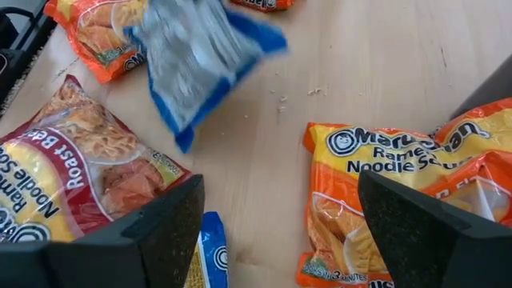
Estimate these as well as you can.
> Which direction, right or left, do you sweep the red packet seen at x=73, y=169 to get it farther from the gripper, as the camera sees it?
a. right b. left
b. left
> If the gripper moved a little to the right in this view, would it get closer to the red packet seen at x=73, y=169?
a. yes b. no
b. no
